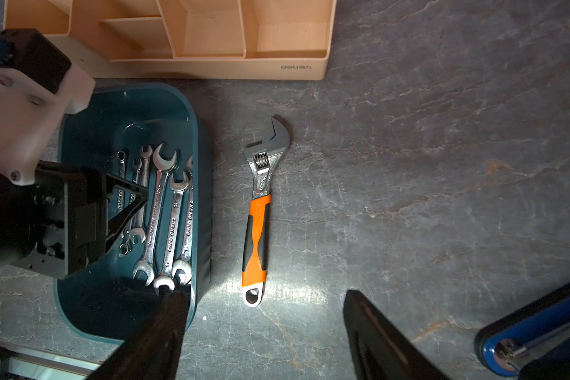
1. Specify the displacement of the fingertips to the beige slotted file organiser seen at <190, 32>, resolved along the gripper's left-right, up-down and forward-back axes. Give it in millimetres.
left by 85 mm, then up by 117 mm, then forward by 232 mm
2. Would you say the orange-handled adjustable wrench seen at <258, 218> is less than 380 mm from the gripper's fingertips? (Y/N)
Y
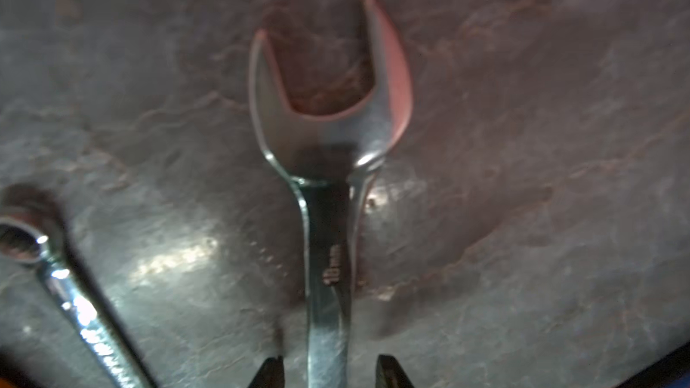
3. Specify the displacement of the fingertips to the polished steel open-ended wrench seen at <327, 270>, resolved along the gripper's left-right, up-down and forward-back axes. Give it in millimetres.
left by 0 mm, then up by 36 mm, then forward by 6 mm
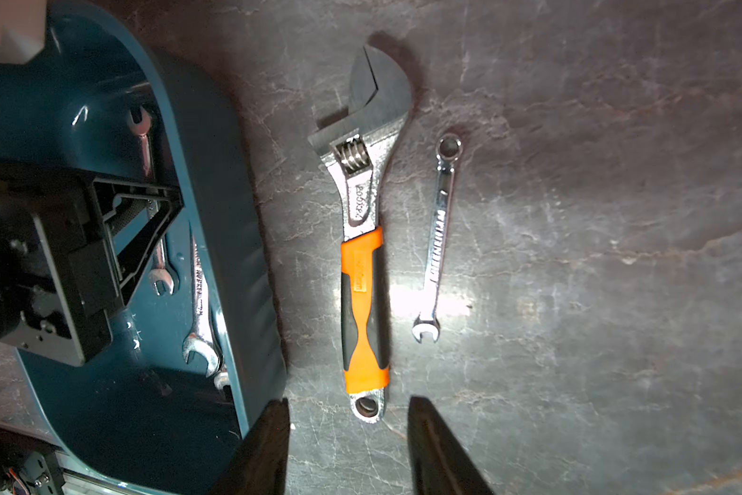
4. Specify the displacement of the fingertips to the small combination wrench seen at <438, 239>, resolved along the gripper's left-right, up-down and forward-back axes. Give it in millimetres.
right by 49 mm, then up by 11 mm, then forward by 91 mm
